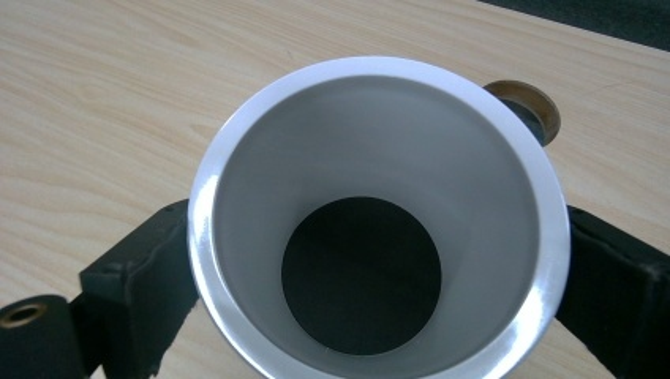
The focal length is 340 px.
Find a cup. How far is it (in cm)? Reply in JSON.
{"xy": [380, 220], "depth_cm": 13.0}
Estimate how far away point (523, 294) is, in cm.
6.6
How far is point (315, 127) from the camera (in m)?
0.095
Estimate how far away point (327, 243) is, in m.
0.128
